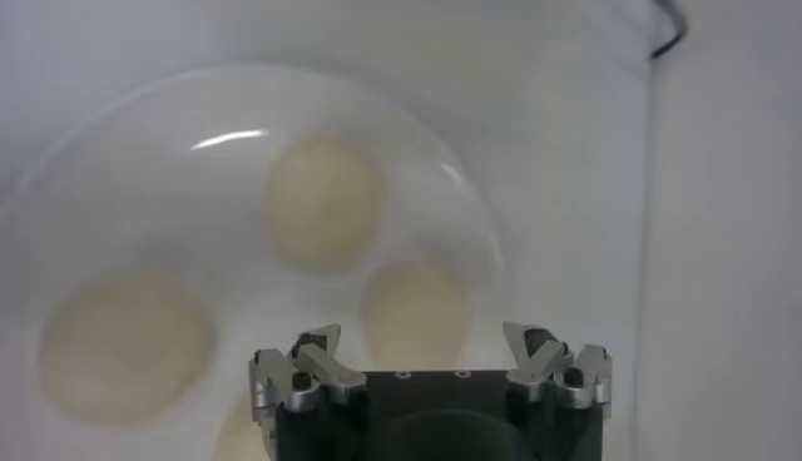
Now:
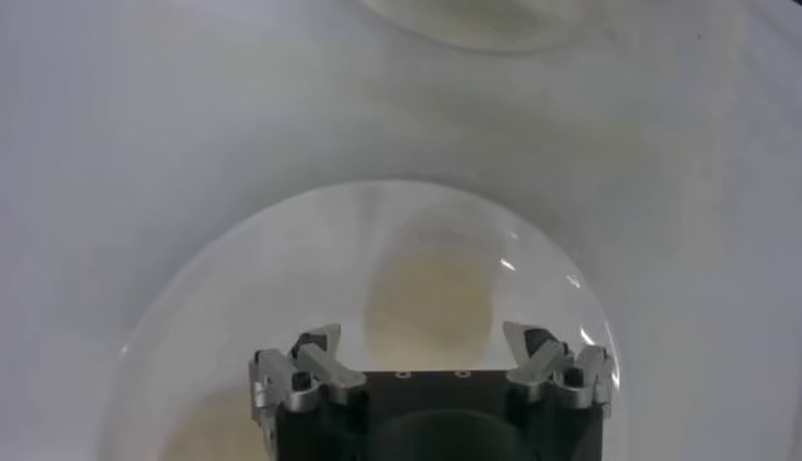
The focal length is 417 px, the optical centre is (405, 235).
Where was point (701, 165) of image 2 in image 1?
[555, 86]
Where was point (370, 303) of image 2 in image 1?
[271, 185]
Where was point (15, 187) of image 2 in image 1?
out of view
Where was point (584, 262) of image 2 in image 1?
[465, 160]
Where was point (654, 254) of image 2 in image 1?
[523, 158]
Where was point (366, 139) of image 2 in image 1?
[263, 37]
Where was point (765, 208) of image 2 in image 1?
[605, 125]
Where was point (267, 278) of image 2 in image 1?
[166, 155]
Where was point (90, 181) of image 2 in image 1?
out of view
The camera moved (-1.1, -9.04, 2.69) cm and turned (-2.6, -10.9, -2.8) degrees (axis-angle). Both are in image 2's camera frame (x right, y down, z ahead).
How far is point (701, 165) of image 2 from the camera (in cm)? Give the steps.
In image 1: (555, 86)
Lens distortion: small
Corrected for the turn = (555, 86) rotated by (2.6, 10.9, 2.8) degrees = (665, 59)
Disparity in y = 59 - 165 = -106 px
Pixels from centre = 59 - 235 = -176 px
Depth = (focal length * move down - pixels from centre * move ahead) / disparity = (417 * (-9.04) - (-176) * 2.69) / (-106) = (-3769.68 - (-473.44)) / (-106) = -3296.24 / (-106) = 31.1 cm
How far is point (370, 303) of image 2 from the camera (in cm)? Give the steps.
In image 1: (271, 185)
Lens distortion: small
Corrected for the turn = (271, 185) rotated by (2.6, 10.9, 2.8) degrees = (357, 164)
Disparity in y = 164 - 303 = -139 px
Pixels from centre = 164 - 235 = -71 px
Depth = (focal length * move down - pixels from centre * move ahead) / disparity = (417 * (-9.04) - (-71) * 2.69) / (-139) = (-3769.68 - (-190.99)) / (-139) = -3578.69 / (-139) = 25.7 cm
